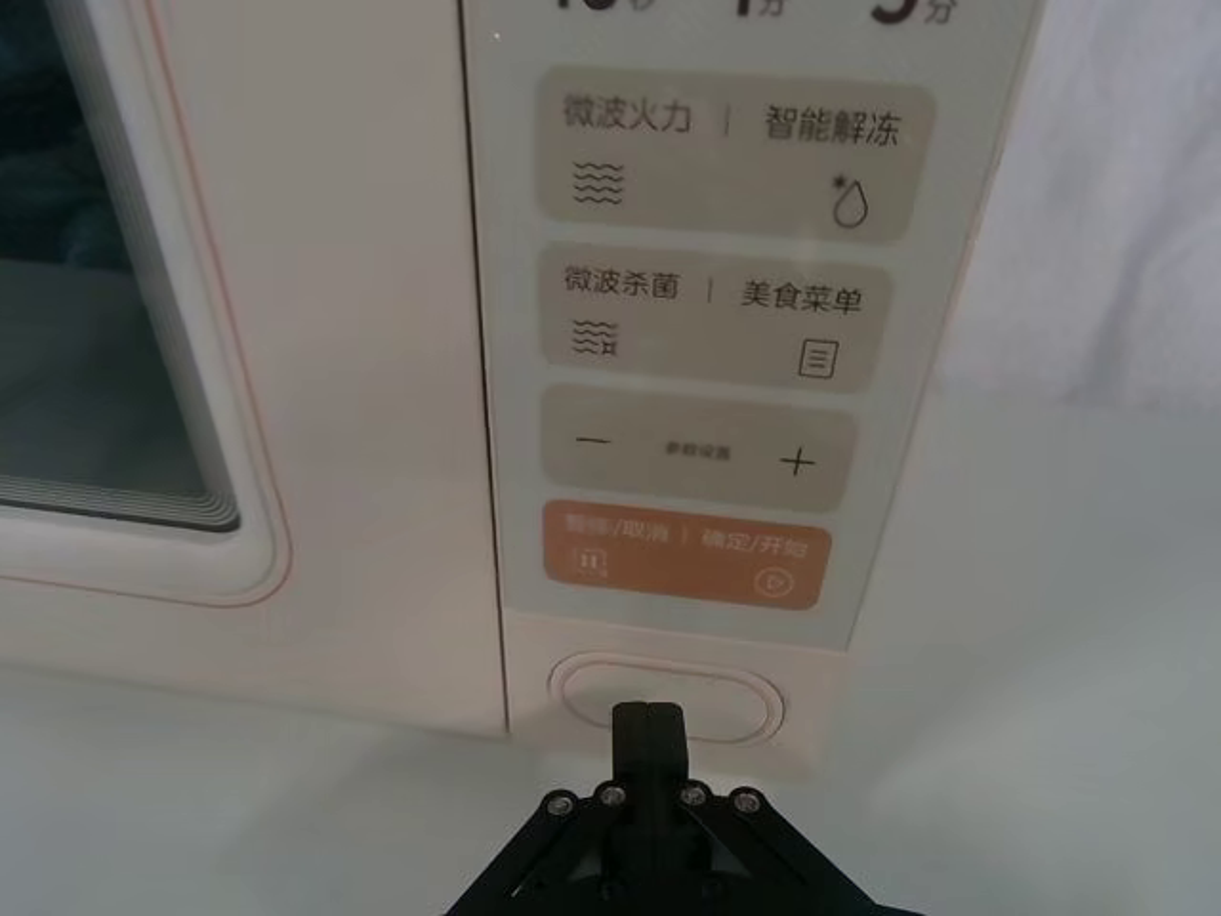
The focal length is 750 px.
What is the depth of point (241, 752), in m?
0.21
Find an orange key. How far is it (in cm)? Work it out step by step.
Location: (685, 554)
Edge pixels: (544, 539), (825, 571)
Size in pixels = √((825 - 544)² + (571 - 539)²) = 283 px
Physical size ≈ 5.9 cm
Depth = focal length × physical size / size in pixels = 750 × 5.9 / 283 = 15.6 cm
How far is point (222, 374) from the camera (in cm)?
15.2
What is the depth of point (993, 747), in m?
0.23
